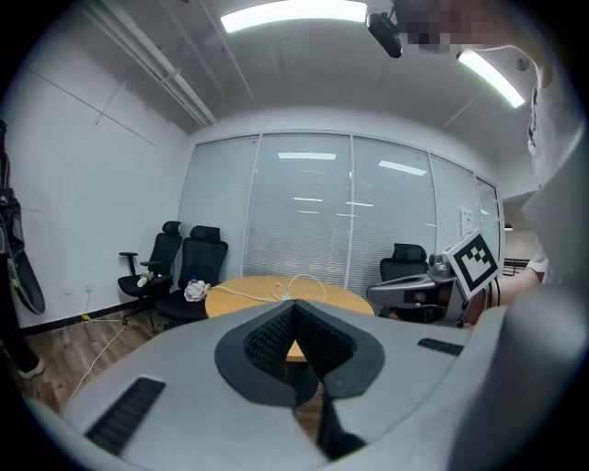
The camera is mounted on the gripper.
- which farther pixel (396, 211) vs pixel (253, 298): pixel (396, 211)
- depth reading for pixel (198, 216) (metres): 1.52
- lens-to-pixel (179, 144) distance (metres): 1.52
- pixel (364, 151) distance from viewpoint (metres): 1.32
- real distance pixel (401, 142) to pixel (253, 298) (metres): 2.19
- range to pixel (401, 142) (metres): 1.25
